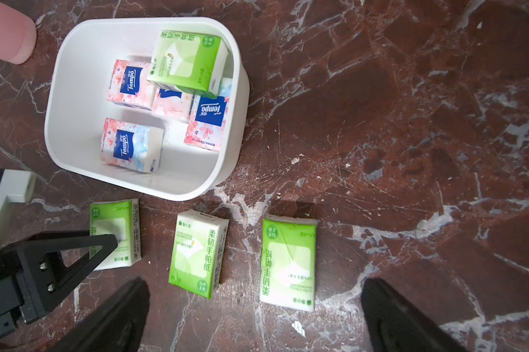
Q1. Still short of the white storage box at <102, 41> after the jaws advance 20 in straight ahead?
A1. no

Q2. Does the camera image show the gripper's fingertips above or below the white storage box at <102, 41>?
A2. below

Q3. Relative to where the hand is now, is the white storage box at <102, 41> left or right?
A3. left

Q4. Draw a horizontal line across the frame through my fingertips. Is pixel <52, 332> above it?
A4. no

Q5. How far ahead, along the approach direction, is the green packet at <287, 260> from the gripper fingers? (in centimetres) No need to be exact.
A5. approx. 9 cm

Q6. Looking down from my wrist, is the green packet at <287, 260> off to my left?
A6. no

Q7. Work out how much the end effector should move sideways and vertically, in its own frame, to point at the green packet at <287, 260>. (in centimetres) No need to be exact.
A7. right 3 cm; down 9 cm

